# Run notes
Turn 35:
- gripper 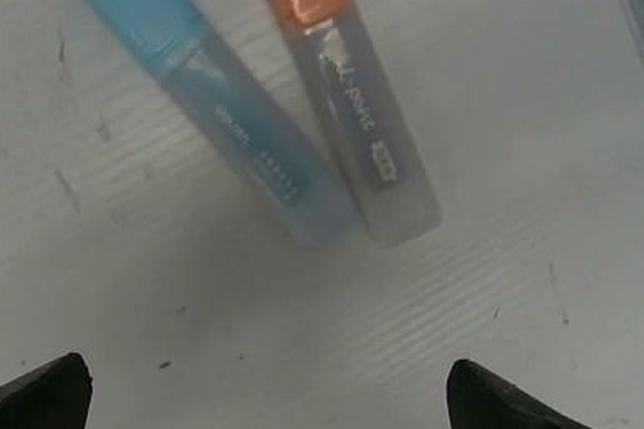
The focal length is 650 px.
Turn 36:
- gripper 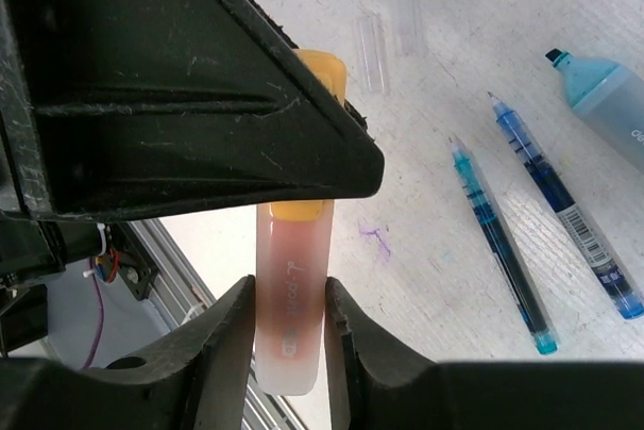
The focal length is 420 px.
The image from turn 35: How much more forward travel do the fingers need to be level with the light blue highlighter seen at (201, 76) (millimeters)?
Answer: 95 millimeters
